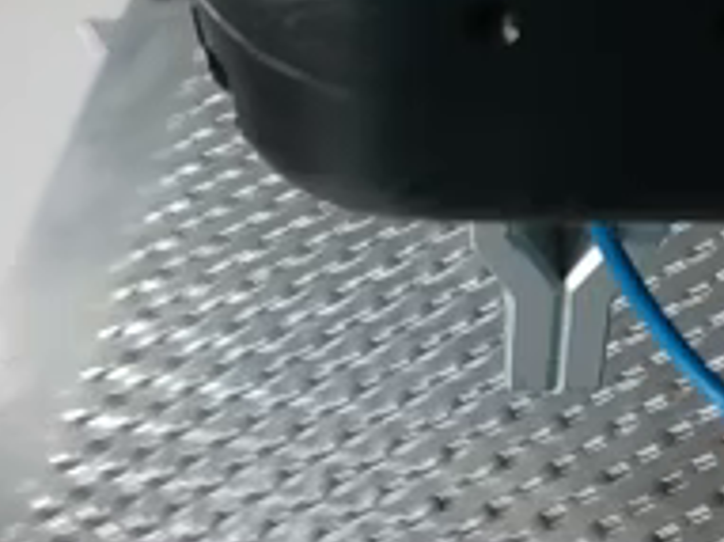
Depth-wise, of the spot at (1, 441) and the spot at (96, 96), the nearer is the spot at (1, 441).
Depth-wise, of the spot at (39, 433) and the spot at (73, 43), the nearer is the spot at (39, 433).
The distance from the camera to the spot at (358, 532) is 420 mm.
